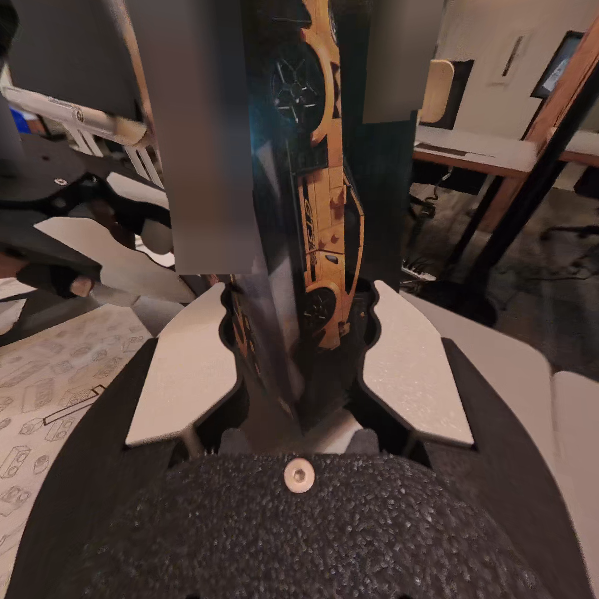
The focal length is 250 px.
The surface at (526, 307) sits 140 centimeters from the camera.
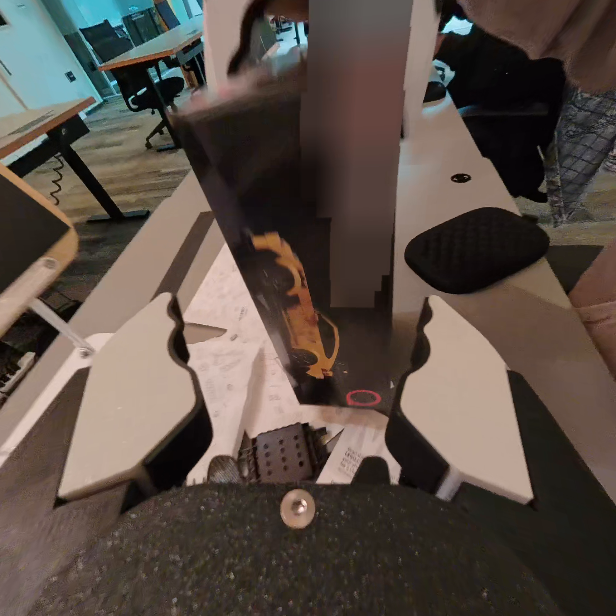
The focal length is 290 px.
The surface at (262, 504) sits 5 centimeters from the camera.
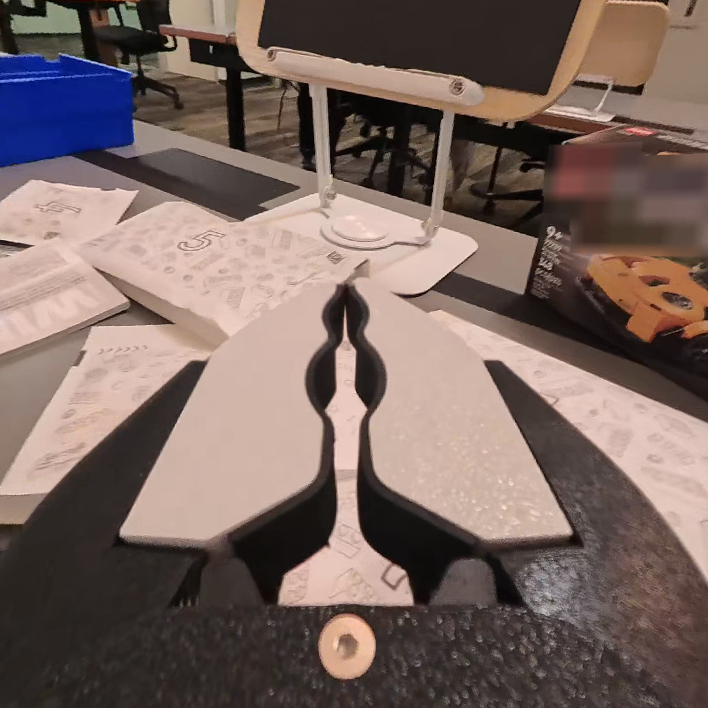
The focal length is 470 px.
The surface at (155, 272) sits 37 centimeters from the camera.
